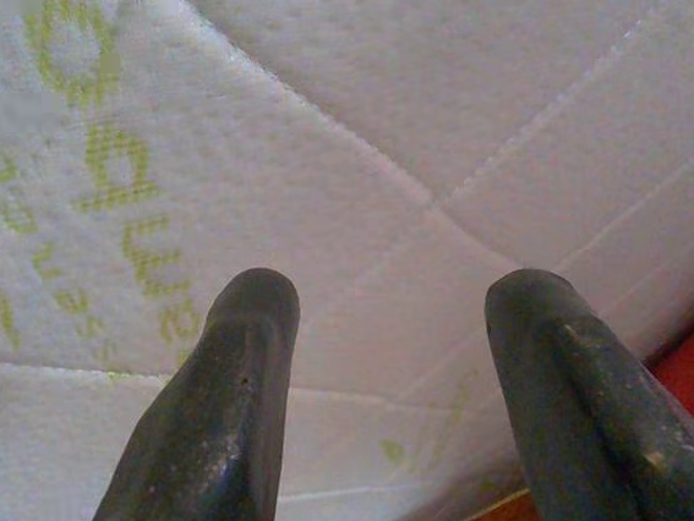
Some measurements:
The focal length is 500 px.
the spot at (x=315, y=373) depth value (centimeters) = 22
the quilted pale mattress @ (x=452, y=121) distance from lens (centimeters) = 15
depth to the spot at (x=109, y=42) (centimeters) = 10
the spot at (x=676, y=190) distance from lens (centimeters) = 22
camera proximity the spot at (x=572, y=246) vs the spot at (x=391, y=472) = spot at (x=572, y=246)
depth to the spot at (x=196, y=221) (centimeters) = 14
